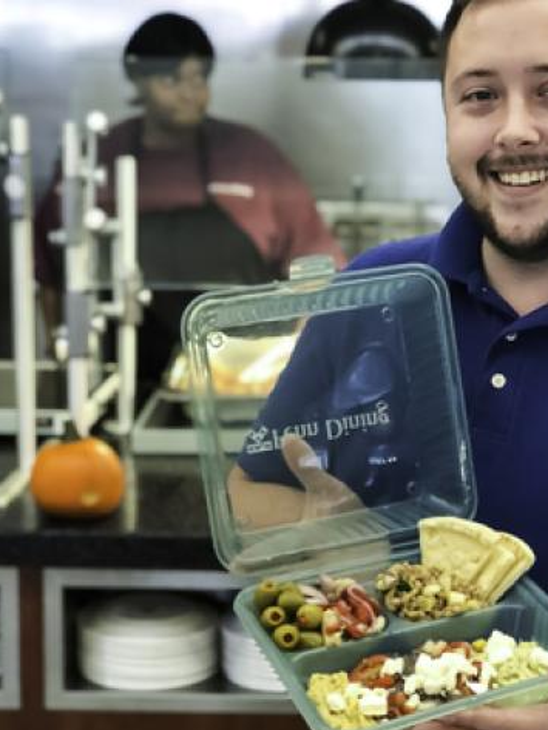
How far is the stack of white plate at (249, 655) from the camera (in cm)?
234.6
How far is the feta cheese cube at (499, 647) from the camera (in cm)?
137.4
